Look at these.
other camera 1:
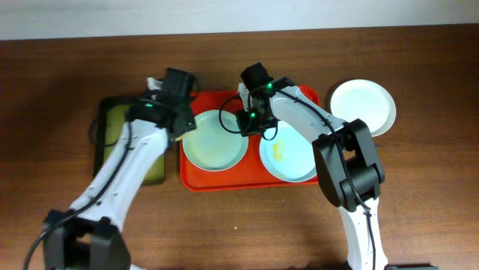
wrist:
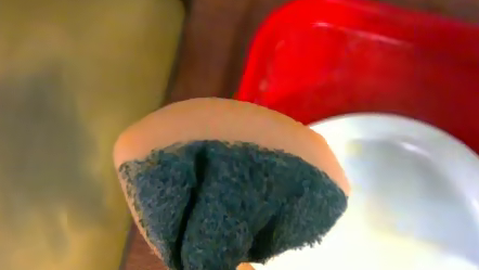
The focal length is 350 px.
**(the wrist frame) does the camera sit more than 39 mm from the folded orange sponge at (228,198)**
Yes

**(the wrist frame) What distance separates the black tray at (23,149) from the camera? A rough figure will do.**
220 mm

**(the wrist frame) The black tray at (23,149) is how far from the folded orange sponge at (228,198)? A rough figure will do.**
206 mm

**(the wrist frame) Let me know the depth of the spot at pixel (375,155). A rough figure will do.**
234 mm

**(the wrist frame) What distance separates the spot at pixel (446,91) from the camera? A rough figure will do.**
242 mm

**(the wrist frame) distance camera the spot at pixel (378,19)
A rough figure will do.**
234 mm

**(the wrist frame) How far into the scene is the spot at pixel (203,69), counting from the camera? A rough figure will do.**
235 mm

